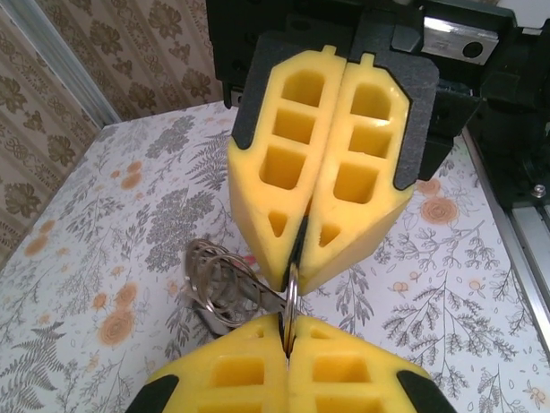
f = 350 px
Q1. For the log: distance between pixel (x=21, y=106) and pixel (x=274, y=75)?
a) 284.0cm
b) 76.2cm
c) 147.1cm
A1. b

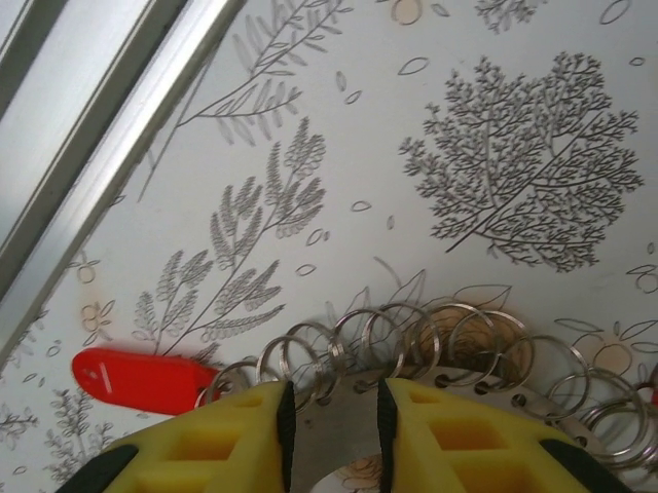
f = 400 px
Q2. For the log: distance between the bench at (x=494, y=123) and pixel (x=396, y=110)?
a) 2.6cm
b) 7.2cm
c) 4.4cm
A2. a

